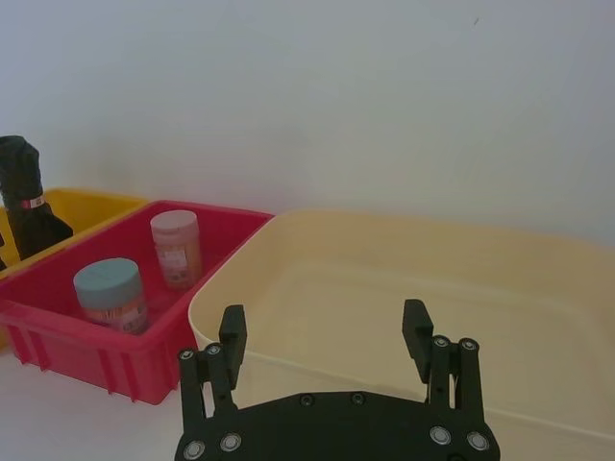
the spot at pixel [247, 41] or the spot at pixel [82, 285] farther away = spot at pixel [247, 41]
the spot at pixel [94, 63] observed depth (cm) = 47.5
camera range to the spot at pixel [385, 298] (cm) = 42.3
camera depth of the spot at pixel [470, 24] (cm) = 32.6
